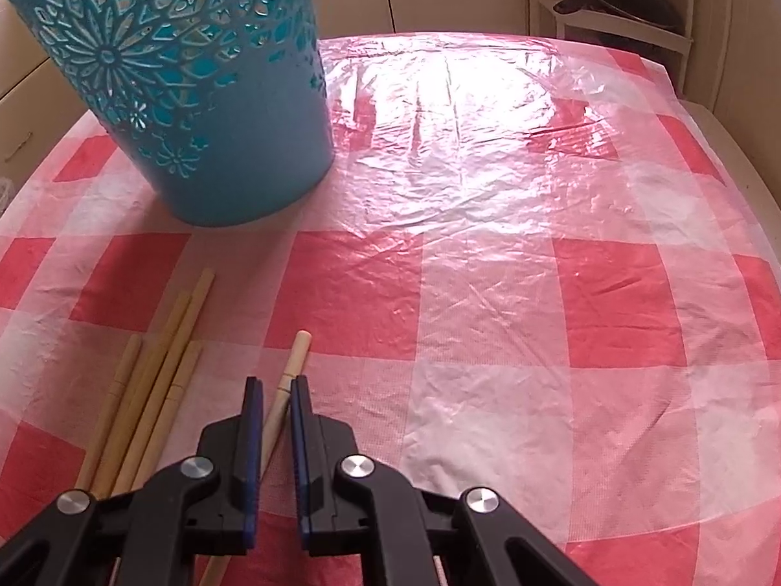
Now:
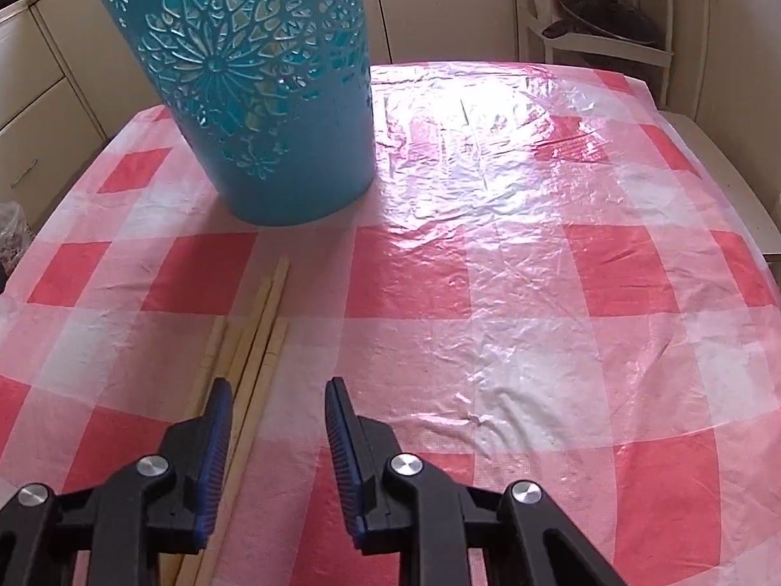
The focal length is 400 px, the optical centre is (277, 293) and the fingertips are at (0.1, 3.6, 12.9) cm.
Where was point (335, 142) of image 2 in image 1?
[268, 132]
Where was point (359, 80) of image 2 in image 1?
[295, 57]
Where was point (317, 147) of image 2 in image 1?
[243, 139]
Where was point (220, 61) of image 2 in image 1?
[112, 50]
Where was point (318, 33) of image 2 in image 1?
[228, 4]
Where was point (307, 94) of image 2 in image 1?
[222, 79]
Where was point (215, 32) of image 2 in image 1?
[101, 19]
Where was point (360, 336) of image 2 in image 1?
[276, 372]
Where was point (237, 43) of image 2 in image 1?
[126, 28]
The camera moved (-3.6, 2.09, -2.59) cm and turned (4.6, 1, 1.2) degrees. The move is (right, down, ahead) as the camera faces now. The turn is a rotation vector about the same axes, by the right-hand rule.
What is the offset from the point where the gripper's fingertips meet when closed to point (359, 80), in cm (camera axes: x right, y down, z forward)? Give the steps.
Match in image 1: (295, 57)
Lens distortion: too large to triangulate
Estimated depth ~ 16.8 cm
Right of the camera ~ 3.9 cm
Down from the camera ~ -10.1 cm
From the fingertips = (right, down, depth) - fingertips = (3.9, -10.1, 16.8) - (0.1, 3.6, 12.9) = (3.8, -13.7, 3.9) cm
Between the fingers? no
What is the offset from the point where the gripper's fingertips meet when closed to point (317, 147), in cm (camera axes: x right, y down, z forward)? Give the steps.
Match in image 1: (243, 139)
Lens distortion: small
Without the rotation = (243, 139) rotated by (-4.6, -1, -1.2) degrees = (234, 175)
Disparity in x = 234 - 317 = -83 px
Pixels from centre = 234 - 277 = -43 px
Depth = (focal length * move right - pixels from centre * move ahead) / disparity = (400 * (-3.6) - (-43) * (-2.59)) / (-83) = (-1440 - 111.37) / (-83) = -1551.37 / (-83) = 18.7 cm
Right of the camera ~ 2.0 cm
Down from the camera ~ -7.2 cm
From the fingertips = (right, down, depth) - fingertips = (2.0, -7.2, 18.7) - (0.1, 3.6, 12.9) = (1.9, -10.8, 5.8) cm
Between the fingers? no
